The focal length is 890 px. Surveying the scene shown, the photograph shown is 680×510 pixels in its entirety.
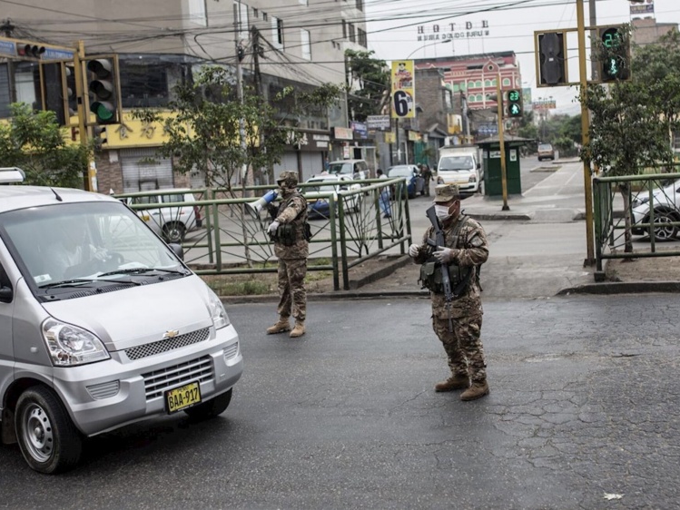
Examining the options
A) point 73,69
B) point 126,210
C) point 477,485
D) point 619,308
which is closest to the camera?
point 477,485

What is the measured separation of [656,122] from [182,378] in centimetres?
932

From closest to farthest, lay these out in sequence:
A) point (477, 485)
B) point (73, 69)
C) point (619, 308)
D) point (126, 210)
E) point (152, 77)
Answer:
point (477, 485) → point (126, 210) → point (619, 308) → point (73, 69) → point (152, 77)

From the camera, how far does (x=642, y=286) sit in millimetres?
11262

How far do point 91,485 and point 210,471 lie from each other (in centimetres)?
75

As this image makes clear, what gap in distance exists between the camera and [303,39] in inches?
1913

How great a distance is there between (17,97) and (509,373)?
3249cm

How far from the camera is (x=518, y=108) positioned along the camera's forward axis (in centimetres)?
2509

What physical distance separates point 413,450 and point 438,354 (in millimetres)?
2852

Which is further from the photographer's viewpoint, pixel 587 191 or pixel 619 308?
pixel 587 191

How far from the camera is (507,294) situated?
1193 cm

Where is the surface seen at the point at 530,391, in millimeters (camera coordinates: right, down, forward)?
(1507, 1080, 7030)

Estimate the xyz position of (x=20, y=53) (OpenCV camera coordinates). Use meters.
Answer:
(-4.48, -2.82, 12.35)

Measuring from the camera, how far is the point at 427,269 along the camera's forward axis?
6.87 metres

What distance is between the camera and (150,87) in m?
34.6

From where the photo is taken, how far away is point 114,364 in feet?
18.8

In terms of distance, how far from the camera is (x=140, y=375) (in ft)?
19.0

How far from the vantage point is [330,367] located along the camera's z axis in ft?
27.3

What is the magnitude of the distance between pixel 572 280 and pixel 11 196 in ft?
26.0

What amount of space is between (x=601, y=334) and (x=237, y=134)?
893 centimetres

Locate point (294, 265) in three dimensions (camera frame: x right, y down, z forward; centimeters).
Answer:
(-50, 12, 981)

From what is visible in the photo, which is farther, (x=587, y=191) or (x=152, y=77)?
(x=152, y=77)
